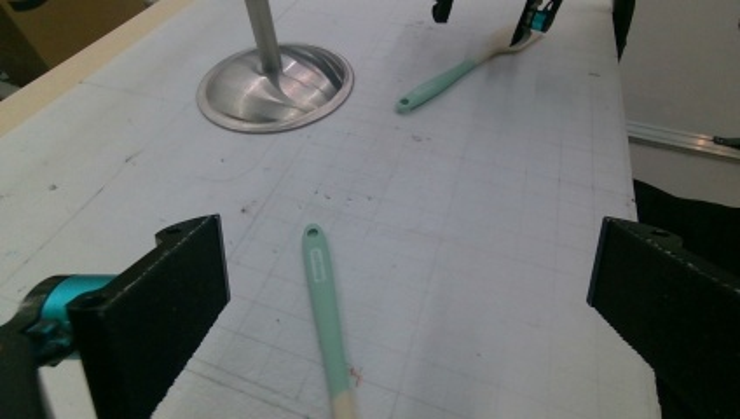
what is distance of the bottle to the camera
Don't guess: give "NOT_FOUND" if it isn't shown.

NOT_FOUND

